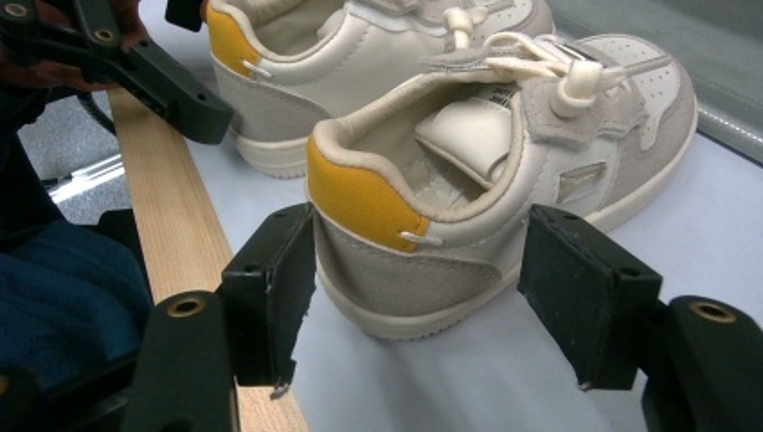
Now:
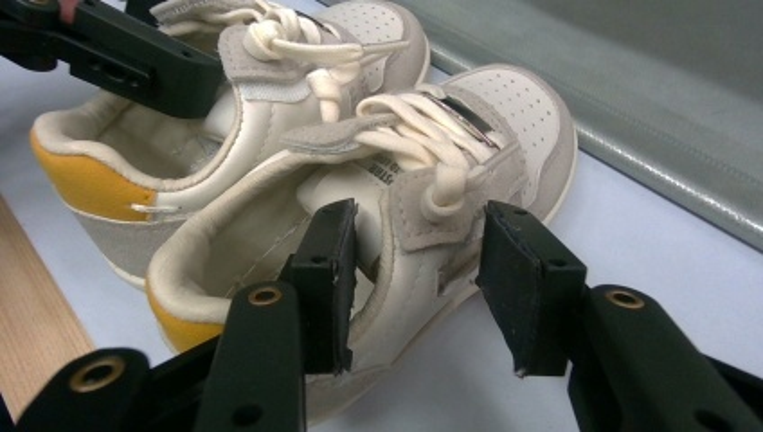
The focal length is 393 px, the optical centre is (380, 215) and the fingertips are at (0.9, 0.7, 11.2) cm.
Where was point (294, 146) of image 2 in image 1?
[430, 65]
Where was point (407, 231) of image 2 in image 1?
[538, 121]
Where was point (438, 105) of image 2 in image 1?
[560, 49]
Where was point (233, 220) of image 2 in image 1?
[367, 134]
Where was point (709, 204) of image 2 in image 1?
out of view
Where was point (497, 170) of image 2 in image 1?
[619, 97]
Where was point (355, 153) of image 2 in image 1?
[484, 74]
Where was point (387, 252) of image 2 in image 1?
[518, 140]
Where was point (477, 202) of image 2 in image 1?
[600, 120]
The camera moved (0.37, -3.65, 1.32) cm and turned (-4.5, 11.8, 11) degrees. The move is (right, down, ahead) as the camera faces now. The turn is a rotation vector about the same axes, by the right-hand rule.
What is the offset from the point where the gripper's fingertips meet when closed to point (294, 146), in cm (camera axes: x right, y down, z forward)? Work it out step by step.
In image 1: (430, 65)
Lens distortion: small
With the camera's turn undone = (430, 65) rotated by (4.5, -11.8, -11) degrees = (316, 29)
Shift in y = 29 − 146 = -117 px
Pixels from centre = 29 − 215 = -186 px
Depth = (focal length × move down − pixels from centre × move ahead) ÷ shift = (393 × (-3.65) − (-186) × 1.32) ÷ (-117) = (-1434.45 − (-245.52)) ÷ (-117) = -1188.93 ÷ (-117) = 10.2 cm
Right of the camera = (x − centre x) × depth ÷ focal length = (294 − 380) × 10.2 ÷ 393 = -2.2 cm
Down from the camera = (y − centre y) × depth ÷ focal length = (146 − 215) × 10.2 ÷ 393 = -1.8 cm
From the fingertips = (right, down, depth) − fingertips = (-2.2, -1.8, 10.2) − (0.9, 0.7, 11.2) = (-3.1, -2.5, -1.0) cm
Would the fingertips close on that exact spot? no
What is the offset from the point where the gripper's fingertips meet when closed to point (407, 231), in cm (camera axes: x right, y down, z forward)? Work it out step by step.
In image 1: (538, 121)
Lens distortion: small
With the camera's turn undone = (538, 121) rotated by (4.5, -11.8, -11) degrees = (430, 74)
Shift in y = 74 − 231 = -157 px
Pixels from centre = 74 − 215 = -141 px
Depth = (focal length × move down − pixels from centre × move ahead) ÷ shift = (393 × (-3.65) − (-141) × 1.32) ÷ (-157) = (-1434.45 − (-186.12)) ÷ (-157) = -1248.33 ÷ (-157) = 8.0 cm
Right of the camera = (x − centre x) × depth ÷ focal length = (407 − 380) × 8.0 ÷ 393 = 0.5 cm
Down from the camera = (y − centre y) × depth ÷ focal length = (231 − 215) × 8.0 ÷ 393 = 0.3 cm
From the fingertips = (right, down, depth) − fingertips = (0.5, 0.3, 8.0) − (0.9, 0.7, 11.2) = (-0.4, -0.4, -3.2) cm
Would the fingertips close on that exact spot? maybe
